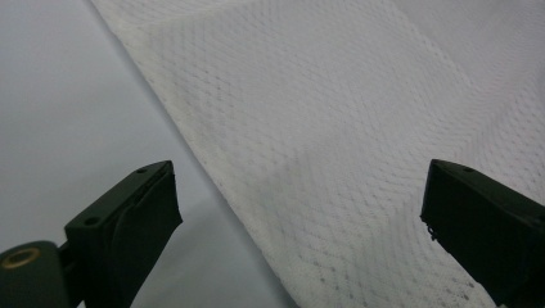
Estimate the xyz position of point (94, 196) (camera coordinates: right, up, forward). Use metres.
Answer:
(-0.077, -0.019, 0.120)

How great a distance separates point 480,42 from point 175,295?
0.937 ft

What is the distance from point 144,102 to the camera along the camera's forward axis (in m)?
0.143

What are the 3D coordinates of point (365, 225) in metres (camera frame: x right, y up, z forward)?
(0.047, -0.036, 0.142)

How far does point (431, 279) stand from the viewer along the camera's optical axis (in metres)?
0.138

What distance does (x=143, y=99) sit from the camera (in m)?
0.144

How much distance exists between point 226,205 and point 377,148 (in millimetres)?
93

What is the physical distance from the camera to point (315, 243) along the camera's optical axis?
0.133 meters

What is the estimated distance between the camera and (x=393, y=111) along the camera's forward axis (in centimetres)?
18.0

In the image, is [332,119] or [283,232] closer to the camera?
[283,232]

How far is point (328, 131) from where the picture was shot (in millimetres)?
161

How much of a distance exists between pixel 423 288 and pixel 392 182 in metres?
0.054

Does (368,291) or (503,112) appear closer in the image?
(368,291)

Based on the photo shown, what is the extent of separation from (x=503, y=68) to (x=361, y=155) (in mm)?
164

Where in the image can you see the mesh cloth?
(309, 96)

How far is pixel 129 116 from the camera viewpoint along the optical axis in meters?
0.139

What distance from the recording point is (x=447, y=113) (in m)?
0.189

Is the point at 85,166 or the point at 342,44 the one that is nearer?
the point at 85,166
